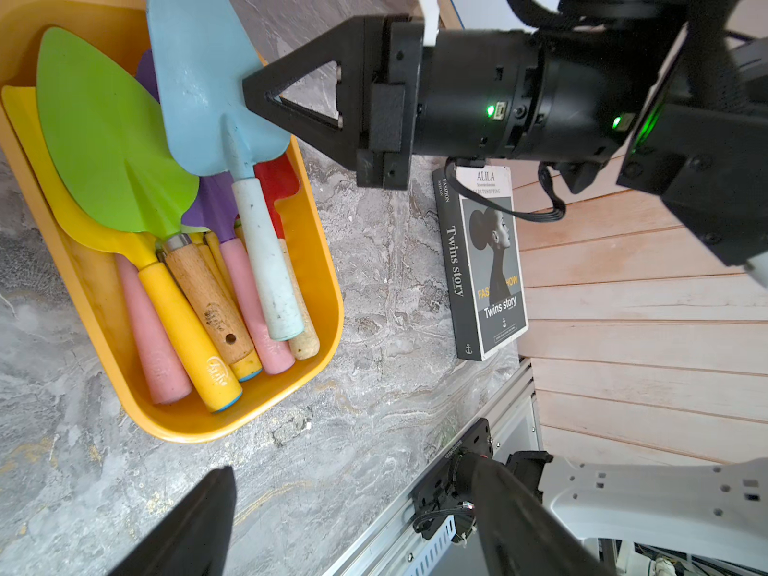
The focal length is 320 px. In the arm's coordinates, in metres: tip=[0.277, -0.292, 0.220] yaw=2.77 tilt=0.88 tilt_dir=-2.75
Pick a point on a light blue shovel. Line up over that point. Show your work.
Light blue shovel: pixel (202, 86)
Where the gripper would land: (196, 394)
Offset right in the picture ≈ -0.021 m
Offset up in the picture ≈ 0.158 m
Picture right, in the arm's axes = (cos(yaw), sin(yaw)) = (cos(2.77), sin(2.77)) = (-0.932, 0.363)
Picture up, in the arm's axes = (-sin(yaw), cos(yaw)) = (-0.363, -0.932)
Move = offset right × picture right + offset up × picture up = -0.021 × (-0.932, 0.363) + 0.158 × (-0.363, -0.932) = (-0.038, -0.155) m
Target = tip + move = (0.277, -0.292) + (-0.038, -0.155) = (0.239, -0.447) m
Distance to move = √((-0.038)² + (-0.155)²) = 0.160 m
Already lined up (within 0.02 m)? 0.160 ≥ 0.02, so no
